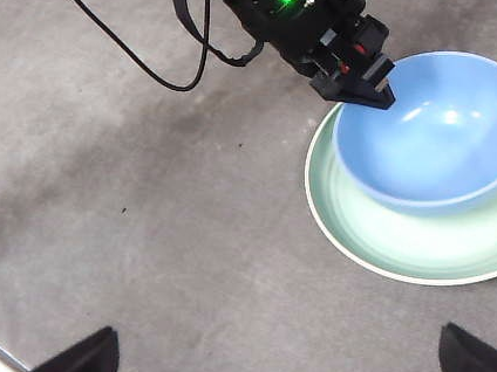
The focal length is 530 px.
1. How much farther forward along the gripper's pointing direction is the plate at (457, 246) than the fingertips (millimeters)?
242
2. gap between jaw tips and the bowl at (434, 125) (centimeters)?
34.9
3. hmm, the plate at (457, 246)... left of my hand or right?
right
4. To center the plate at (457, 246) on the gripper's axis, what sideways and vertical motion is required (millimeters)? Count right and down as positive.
[128, 86]
